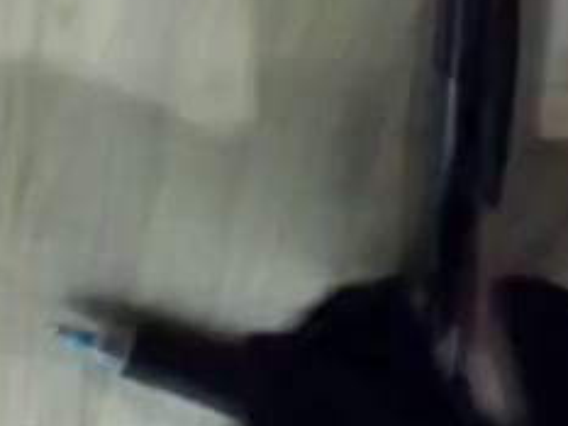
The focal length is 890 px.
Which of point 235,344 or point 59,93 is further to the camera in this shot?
point 235,344

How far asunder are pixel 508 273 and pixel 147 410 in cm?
9.4

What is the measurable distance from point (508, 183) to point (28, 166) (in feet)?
0.341

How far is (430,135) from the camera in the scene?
0.623ft

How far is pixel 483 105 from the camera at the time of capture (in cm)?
19.5

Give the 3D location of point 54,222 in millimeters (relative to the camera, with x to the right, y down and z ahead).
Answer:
(-50, 2, 192)

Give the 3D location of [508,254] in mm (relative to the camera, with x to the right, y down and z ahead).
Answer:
(51, 10, 206)

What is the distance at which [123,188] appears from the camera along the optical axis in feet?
0.621

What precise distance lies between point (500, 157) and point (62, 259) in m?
0.099

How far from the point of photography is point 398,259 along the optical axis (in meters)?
0.207

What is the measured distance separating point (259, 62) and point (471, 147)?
2.05 inches

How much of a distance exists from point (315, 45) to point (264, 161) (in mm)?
27

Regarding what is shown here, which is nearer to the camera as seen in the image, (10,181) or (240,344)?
(10,181)

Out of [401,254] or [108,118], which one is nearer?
[108,118]

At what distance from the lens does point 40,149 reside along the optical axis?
0.183 meters

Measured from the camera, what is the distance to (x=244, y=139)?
18.6 centimetres

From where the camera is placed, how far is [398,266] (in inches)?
8.19

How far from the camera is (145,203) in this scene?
19.1cm

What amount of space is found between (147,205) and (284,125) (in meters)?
0.035

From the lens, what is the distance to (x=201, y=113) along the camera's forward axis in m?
0.183

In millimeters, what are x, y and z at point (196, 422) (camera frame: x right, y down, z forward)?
(-22, 53, 222)
